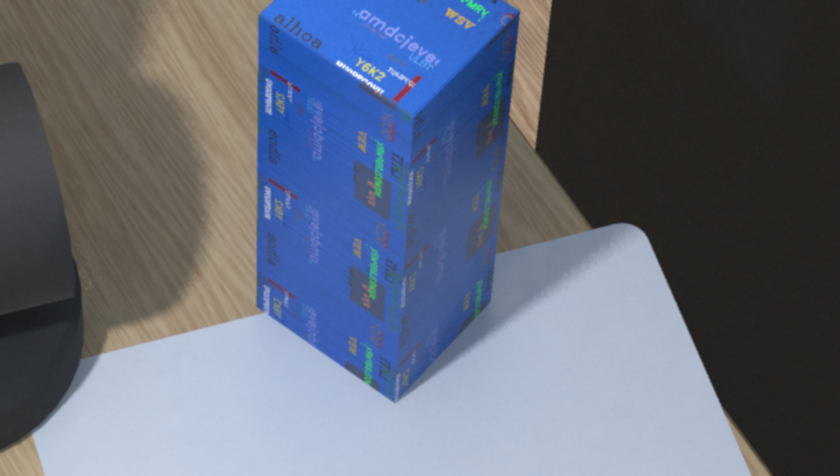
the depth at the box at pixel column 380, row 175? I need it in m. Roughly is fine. Approx. 1.5 m
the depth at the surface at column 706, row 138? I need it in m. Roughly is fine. Approx. 2.2 m
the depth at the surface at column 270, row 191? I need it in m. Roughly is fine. Approx. 1.5 m
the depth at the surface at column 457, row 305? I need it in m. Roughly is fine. Approx. 1.6 m
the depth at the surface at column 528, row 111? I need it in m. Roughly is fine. Approx. 2.6 m
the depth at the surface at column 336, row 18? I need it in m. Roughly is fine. Approx. 1.4 m
